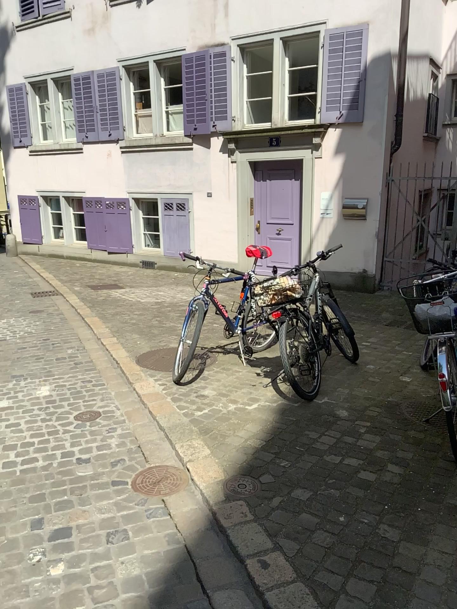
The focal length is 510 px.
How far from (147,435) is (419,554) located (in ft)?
5.48

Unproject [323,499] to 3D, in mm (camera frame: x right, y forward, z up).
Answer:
(446, 2408, -931)

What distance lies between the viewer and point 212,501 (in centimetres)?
243

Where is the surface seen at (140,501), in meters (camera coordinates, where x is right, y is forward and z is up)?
(-0.43, 2.46, -0.96)

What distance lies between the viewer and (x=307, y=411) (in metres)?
3.43

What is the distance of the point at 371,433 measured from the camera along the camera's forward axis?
10.3ft

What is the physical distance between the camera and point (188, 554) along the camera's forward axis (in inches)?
82.6

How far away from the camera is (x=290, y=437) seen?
303cm

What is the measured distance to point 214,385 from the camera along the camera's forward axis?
3832 millimetres

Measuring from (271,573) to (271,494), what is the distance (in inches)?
20.5

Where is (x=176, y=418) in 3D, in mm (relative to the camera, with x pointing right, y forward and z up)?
(-345, 3299, -752)

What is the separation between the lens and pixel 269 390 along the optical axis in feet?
12.3

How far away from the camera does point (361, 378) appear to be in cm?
416

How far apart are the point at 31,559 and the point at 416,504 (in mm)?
1729

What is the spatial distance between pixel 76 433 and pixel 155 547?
1.25 meters

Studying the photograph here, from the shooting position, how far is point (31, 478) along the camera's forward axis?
8.79 feet
